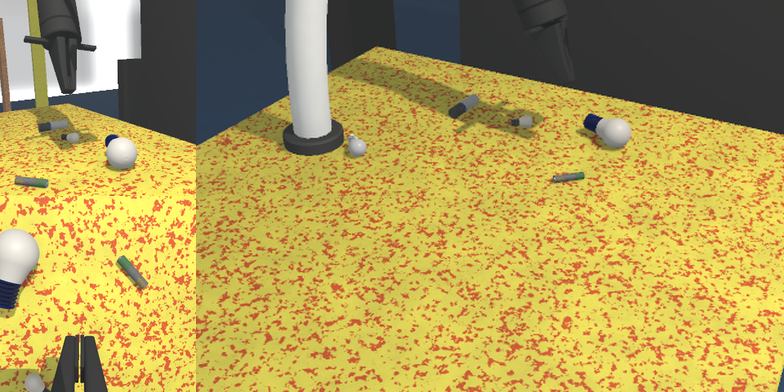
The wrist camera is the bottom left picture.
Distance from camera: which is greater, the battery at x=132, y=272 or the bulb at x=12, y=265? The battery
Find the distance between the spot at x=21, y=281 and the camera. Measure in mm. ~197 mm
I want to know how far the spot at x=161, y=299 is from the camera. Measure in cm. ~26.3 cm
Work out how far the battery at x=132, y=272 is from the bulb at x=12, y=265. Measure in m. ~0.129 m
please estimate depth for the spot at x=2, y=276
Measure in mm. ~184 mm
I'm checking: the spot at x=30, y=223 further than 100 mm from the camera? Yes
